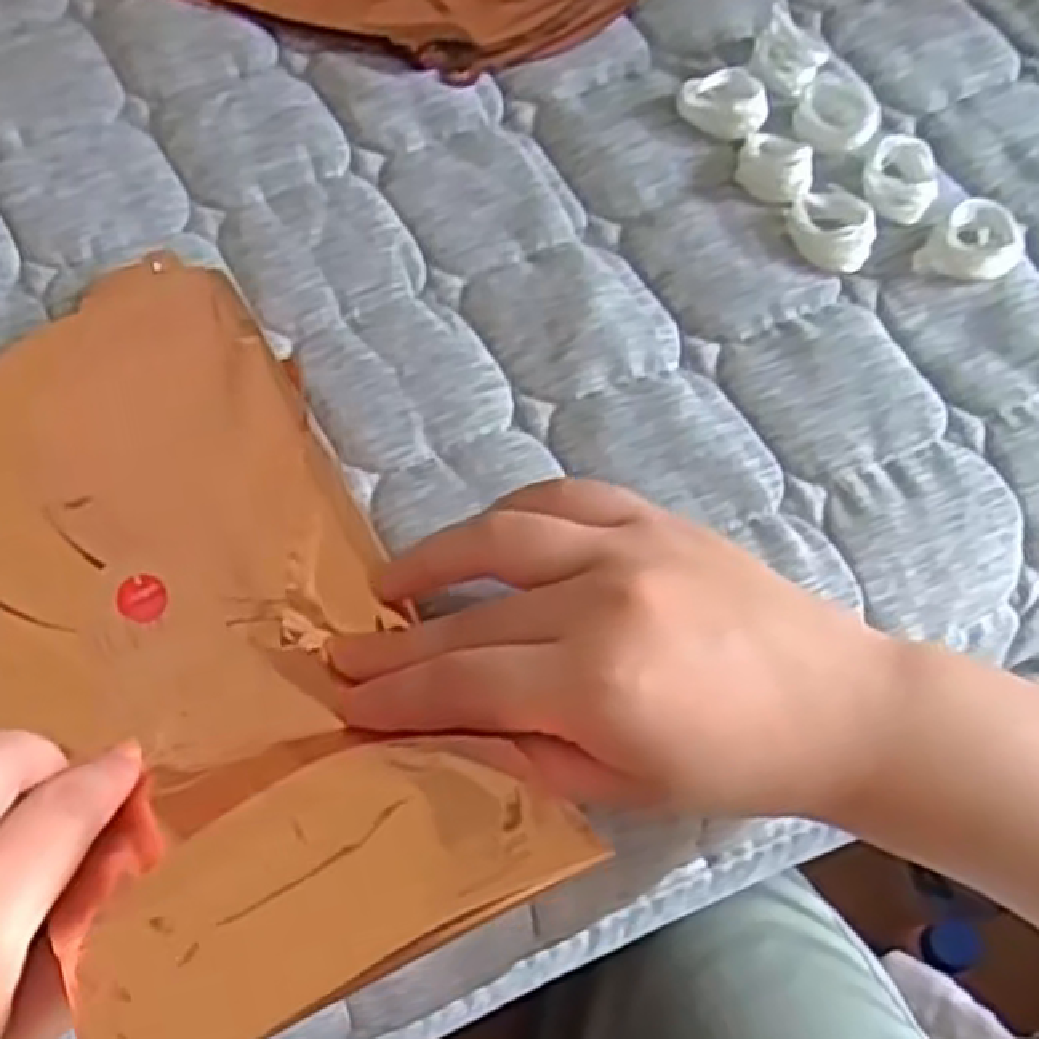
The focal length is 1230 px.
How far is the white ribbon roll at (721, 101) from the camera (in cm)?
45.7
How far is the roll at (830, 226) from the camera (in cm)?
43.4
